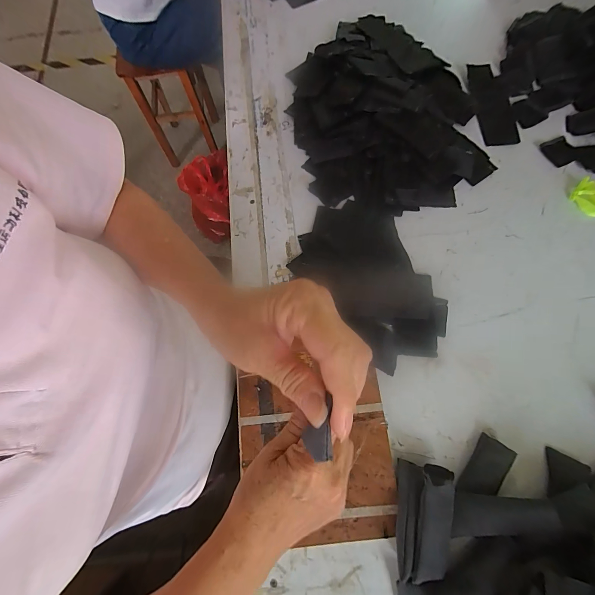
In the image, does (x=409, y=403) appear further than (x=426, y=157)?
No

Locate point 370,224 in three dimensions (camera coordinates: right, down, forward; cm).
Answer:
(11.0, -11.0, 43.3)

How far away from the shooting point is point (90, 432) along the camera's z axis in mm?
183

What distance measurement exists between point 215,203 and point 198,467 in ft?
3.073

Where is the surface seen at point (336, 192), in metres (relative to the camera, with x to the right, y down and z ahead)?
(0.063, -0.167, 0.456)

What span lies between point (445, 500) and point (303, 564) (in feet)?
0.568

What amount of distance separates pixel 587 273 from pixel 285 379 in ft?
1.647

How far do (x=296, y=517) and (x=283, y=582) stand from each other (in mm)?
208

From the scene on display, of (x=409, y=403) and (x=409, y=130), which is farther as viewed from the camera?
(x=409, y=130)

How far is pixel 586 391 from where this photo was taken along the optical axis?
360 millimetres

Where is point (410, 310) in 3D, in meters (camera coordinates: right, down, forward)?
(0.156, 0.018, 0.395)

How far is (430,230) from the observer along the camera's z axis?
17.25 inches

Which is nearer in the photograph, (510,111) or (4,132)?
(4,132)

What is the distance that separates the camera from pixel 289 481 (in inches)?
7.42

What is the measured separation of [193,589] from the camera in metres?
0.184

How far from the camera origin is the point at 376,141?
1.501ft

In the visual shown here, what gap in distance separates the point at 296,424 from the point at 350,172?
394mm

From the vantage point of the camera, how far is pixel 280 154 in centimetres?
48.3

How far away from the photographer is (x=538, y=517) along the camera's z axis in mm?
285

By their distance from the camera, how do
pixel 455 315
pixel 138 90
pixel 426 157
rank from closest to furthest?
pixel 455 315
pixel 426 157
pixel 138 90

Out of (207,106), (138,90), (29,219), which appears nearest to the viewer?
(29,219)

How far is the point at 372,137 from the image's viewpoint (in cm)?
45.7

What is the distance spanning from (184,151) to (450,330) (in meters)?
1.629
